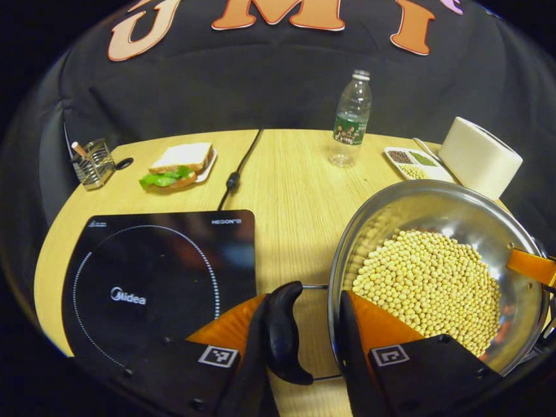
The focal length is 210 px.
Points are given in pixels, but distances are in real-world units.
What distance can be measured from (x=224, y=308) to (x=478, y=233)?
0.321 meters

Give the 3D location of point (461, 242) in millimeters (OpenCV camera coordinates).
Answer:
(243, 55, 193)

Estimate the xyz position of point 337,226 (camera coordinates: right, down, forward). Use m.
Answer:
(0.087, 0.031, 0.293)

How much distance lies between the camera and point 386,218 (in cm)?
19.3

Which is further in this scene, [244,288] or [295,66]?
[295,66]

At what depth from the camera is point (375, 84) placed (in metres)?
0.442

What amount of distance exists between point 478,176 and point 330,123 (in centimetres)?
46.3

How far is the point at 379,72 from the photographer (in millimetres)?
406

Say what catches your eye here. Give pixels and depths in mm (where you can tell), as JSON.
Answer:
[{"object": "water bottle", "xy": [350, 117]}, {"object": "steel pot", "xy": [419, 211], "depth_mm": 202}, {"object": "sandwich plate", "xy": [176, 165], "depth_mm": 345}, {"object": "wire rack", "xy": [94, 161]}, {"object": "black induction cooktop", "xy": [147, 282], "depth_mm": 172}, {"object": "white toaster", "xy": [479, 156]}]

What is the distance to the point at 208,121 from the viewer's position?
0.580m

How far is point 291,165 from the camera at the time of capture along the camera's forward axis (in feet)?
1.367

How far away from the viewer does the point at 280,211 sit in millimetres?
317

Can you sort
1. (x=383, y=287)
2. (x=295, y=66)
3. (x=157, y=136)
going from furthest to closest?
(x=157, y=136), (x=295, y=66), (x=383, y=287)

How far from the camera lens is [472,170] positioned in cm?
30.4

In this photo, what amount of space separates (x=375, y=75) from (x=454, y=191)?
1.547 feet

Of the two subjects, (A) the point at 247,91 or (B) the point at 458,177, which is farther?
(A) the point at 247,91

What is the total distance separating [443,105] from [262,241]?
75.1cm

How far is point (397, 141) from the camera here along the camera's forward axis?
21.23 inches
